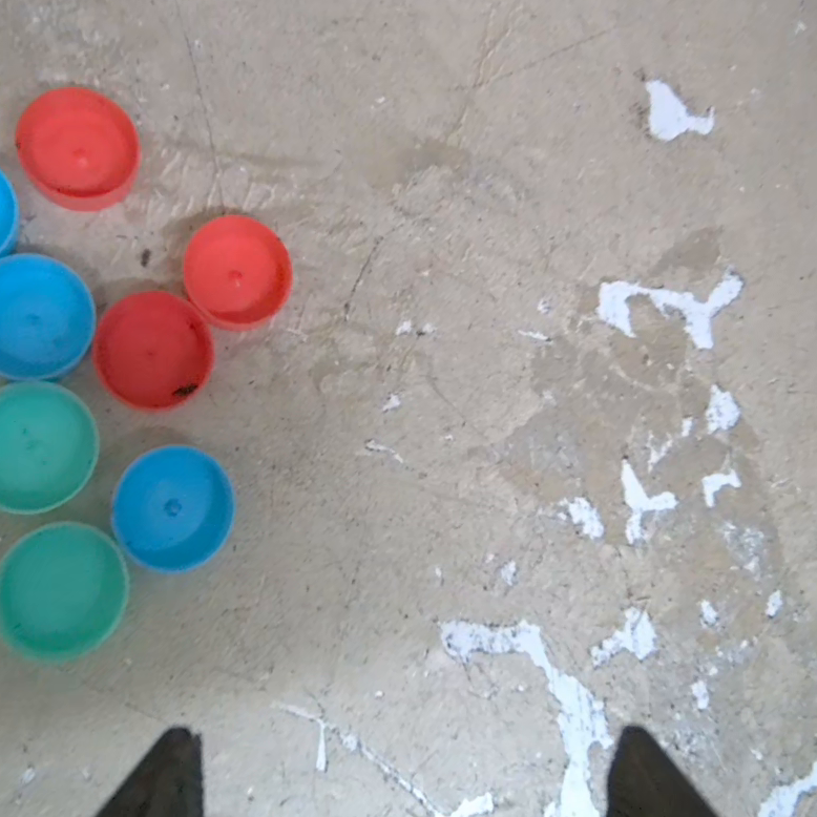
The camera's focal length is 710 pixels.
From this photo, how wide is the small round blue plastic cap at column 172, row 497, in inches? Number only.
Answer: 1.0
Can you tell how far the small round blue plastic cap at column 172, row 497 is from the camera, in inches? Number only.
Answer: 6.3
